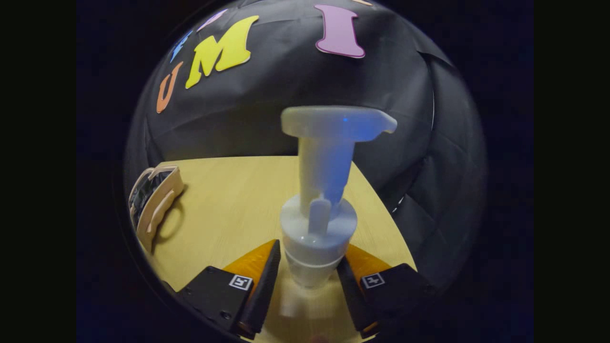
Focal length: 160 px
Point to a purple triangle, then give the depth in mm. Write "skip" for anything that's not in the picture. skip
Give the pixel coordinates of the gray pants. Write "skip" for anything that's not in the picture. skip
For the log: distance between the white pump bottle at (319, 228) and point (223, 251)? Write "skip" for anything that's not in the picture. 222 millimetres
